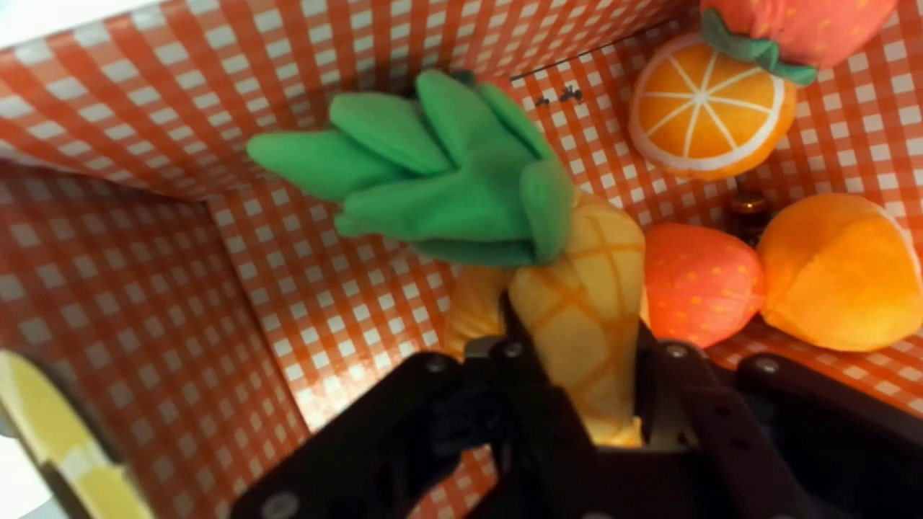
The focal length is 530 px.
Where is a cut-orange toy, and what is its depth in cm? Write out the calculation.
Location: (703, 108)
Edge pixels: (638, 78), (773, 150)
Apparent size = sqrt((773 - 638)^2 + (150 - 78)^2) = 153 px
Physical size ≈ 5.5 cm
Depth = focal length * physical size / apparent size = 530 * 5.5 / 153 = 19.1 cm
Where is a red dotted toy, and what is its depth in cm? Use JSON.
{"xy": [703, 284], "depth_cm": 18.7}
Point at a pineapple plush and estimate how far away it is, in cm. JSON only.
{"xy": [595, 299], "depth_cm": 13.5}
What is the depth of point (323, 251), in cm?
20.5
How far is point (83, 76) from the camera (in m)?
0.109
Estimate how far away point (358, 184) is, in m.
0.141
